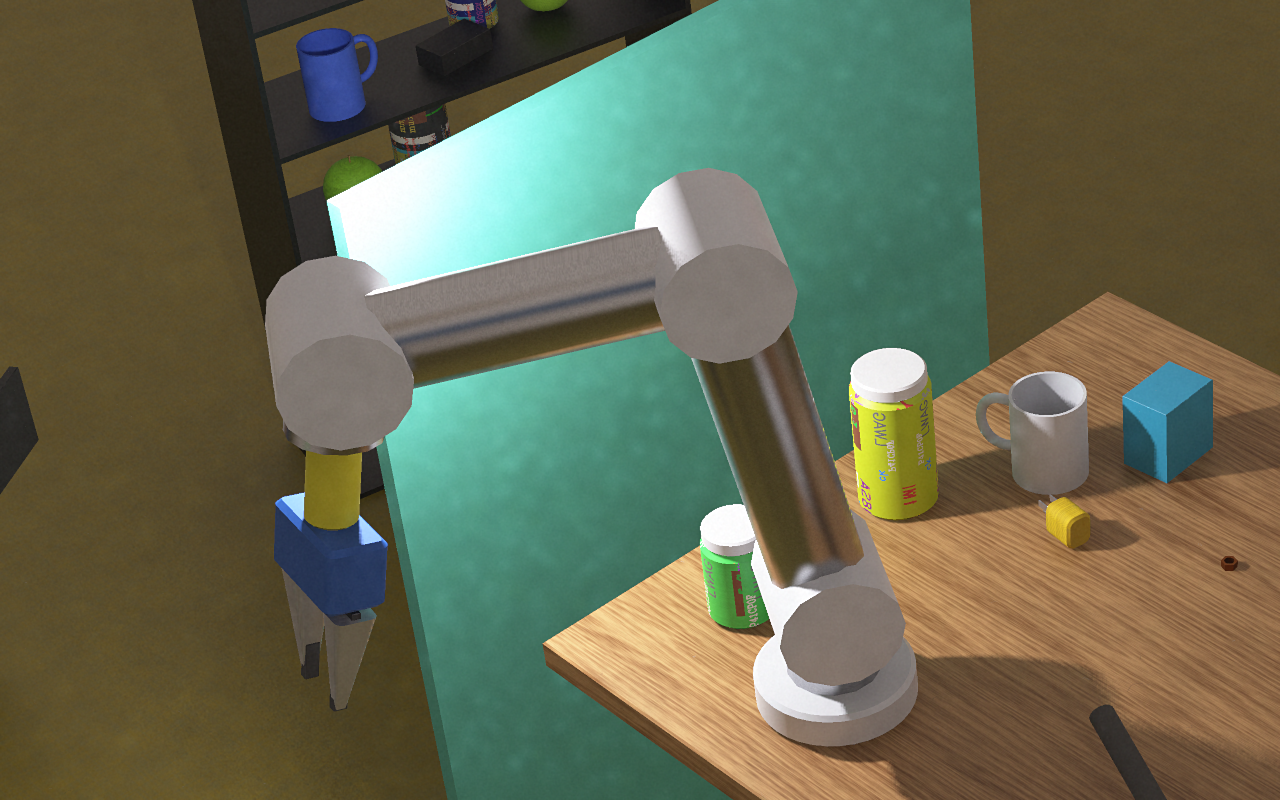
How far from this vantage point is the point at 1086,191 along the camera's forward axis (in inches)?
177.68

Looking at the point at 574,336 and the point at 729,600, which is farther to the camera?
the point at 729,600

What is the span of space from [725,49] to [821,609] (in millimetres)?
622

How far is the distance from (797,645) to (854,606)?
5.8 cm

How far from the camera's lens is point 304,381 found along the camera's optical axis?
7.618 feet

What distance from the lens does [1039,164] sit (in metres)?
4.59

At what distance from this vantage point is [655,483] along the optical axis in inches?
119.37

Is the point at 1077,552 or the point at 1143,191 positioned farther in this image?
the point at 1143,191

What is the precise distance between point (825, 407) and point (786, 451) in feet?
2.45

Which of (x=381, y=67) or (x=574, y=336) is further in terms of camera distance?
(x=381, y=67)

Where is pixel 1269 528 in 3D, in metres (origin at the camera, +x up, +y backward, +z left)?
(-0.116, -2.742, -0.569)

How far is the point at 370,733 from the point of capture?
3.70 m

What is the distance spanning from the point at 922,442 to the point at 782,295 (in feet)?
1.61

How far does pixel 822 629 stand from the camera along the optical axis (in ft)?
8.22

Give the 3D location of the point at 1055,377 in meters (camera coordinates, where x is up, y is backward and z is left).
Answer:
(0.021, -2.821, -0.386)

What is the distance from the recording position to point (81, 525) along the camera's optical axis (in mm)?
4115

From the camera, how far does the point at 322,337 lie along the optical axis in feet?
7.57
